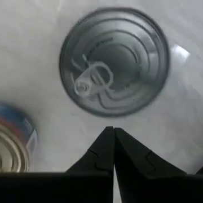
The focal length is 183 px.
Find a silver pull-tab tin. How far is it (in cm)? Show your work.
Position in the image: (114, 61)
Edge pixels: (59, 62), (169, 62)
Span in the image = 169 − 59 = 110 px
True span ≈ 10.2 cm
Distance = focal length × true span ÷ span in the image = 183 × 10.2 ÷ 110 = 17.0 cm
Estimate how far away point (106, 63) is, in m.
0.170
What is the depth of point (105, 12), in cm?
15.3
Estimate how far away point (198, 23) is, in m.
0.157
